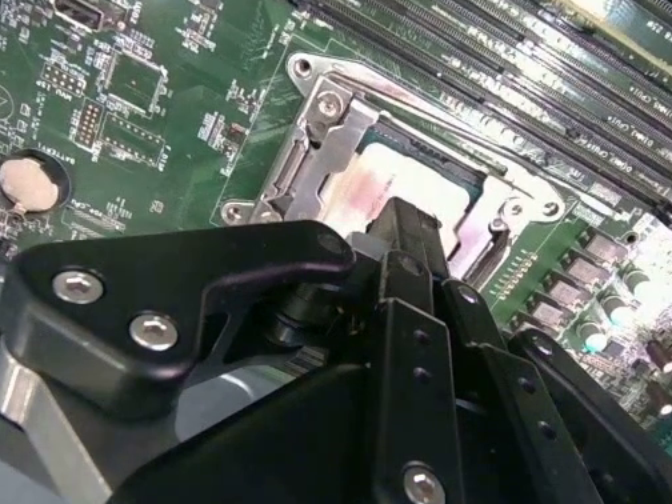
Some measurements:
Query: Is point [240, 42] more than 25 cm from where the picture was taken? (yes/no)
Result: no
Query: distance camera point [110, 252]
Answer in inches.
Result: It's roughly 3.2 in from the lens.
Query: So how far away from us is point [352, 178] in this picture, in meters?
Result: 0.173 m or so.
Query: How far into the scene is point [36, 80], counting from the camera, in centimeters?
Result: Roughly 17.7 cm.
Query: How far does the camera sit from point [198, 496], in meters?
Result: The depth is 0.058 m.
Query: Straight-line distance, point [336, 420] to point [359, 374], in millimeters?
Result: approx 12 mm
